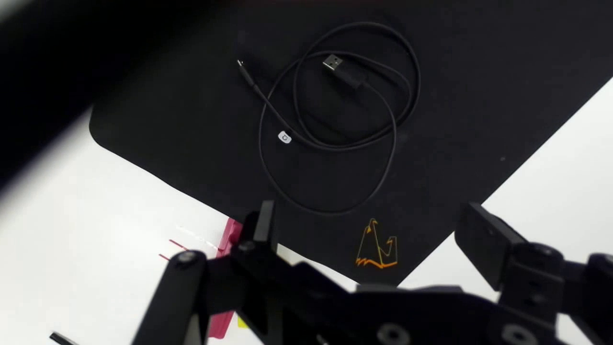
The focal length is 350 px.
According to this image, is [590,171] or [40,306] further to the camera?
[40,306]

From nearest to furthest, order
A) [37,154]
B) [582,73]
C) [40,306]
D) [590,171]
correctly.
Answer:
[582,73], [590,171], [37,154], [40,306]

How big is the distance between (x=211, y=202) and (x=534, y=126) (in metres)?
0.315

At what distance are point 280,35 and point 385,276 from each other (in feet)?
0.906

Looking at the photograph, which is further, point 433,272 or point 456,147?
point 433,272

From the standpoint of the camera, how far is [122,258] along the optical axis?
0.433 m

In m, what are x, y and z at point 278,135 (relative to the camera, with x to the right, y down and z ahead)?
(-0.027, -0.036, 0.328)

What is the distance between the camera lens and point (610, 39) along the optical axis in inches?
10.56

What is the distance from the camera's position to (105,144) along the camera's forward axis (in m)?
0.357

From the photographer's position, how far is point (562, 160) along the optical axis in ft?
1.035

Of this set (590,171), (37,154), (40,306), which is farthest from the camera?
(40,306)

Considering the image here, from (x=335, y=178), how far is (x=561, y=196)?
0.215 meters

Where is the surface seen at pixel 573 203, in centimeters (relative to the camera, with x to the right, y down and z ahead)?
(25.5, 2.8, 33.3)

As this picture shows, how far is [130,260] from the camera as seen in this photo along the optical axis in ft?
1.418

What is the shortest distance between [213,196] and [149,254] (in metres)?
0.130

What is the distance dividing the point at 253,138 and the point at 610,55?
0.987ft

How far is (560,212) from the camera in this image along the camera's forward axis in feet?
1.111

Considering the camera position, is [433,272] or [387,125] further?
[433,272]

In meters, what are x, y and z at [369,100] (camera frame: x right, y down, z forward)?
(0.055, -0.064, 0.305)

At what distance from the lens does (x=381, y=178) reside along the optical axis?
33.7cm

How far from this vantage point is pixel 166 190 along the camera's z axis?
0.376m

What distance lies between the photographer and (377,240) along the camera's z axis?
14.65 inches

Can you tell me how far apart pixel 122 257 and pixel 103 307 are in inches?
4.38
